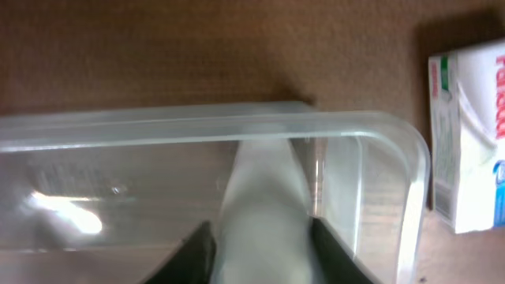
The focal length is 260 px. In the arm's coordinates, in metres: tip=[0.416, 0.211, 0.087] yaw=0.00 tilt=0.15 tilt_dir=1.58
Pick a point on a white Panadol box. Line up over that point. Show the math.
White Panadol box: at (467, 70)
Where the gripper would land: (251, 152)
Offset right in the image: about 0.121 m
Offset up in the image: about 0.059 m
Image right, in the arm's axes = (cos(yaw), sin(yaw)) = (cos(0.00), sin(0.00)) = (1.000, 0.000)
Image up, in the arm's axes = (-sin(yaw), cos(yaw)) = (0.000, 1.000)
Move = offset right * image right + offset up * image up = 0.121 * (1.000, 0.000) + 0.059 * (0.000, 1.000) = (0.121, 0.059) m
New position = tip + move = (0.416, 0.211) + (0.121, 0.059) = (0.537, 0.270) m
Distance to move = sqrt(0.121^2 + 0.059^2) = 0.135 m
Lined up before the move (within 0.02 m)? 0.135 >= 0.02, so no
